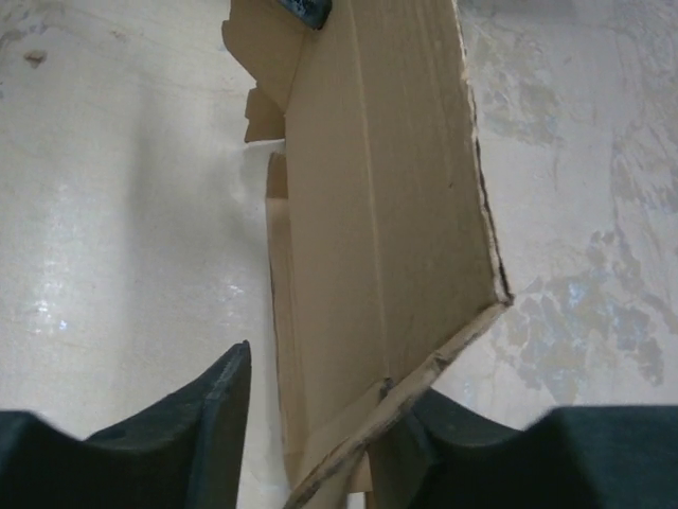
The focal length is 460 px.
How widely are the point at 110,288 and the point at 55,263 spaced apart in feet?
0.13

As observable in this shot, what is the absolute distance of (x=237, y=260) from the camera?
310 mm

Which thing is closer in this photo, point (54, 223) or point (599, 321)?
point (54, 223)

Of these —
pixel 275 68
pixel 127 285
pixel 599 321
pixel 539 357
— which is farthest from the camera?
pixel 599 321

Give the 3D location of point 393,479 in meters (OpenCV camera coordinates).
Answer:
(0.010, 0.042, 0.086)

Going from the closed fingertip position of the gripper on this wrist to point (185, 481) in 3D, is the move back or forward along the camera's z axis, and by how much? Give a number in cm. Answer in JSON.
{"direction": "back", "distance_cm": 8.3}

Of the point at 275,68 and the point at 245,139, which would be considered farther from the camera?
the point at 245,139

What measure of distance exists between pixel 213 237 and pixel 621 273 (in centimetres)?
32.9

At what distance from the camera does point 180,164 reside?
326 millimetres

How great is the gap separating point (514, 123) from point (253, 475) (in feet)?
1.18

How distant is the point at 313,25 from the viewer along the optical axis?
19.5 cm

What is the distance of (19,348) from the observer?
0.26 meters

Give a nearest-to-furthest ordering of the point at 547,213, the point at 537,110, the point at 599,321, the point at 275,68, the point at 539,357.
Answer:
the point at 275,68 < the point at 539,357 < the point at 599,321 < the point at 547,213 < the point at 537,110

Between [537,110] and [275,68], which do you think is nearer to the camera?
[275,68]

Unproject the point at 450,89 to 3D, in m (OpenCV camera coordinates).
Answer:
(0.023, -0.034, 0.096)

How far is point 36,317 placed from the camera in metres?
0.26

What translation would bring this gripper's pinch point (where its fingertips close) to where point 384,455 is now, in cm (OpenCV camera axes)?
(2.0, 1.4, -5.1)

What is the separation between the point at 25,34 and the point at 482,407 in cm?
43.1

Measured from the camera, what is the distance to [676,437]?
0.04 m

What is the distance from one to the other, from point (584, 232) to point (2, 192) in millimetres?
440

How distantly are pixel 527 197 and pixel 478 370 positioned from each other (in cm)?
15.8

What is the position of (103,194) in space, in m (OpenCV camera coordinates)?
(-0.161, -0.041, 0.303)

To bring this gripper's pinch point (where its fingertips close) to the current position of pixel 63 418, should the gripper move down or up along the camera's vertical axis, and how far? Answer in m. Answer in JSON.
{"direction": "down", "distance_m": 0.065}

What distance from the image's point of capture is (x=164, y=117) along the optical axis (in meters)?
0.34

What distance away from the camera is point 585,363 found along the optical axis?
0.35 meters

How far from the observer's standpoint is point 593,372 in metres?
0.35

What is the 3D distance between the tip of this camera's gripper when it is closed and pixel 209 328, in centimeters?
15.9
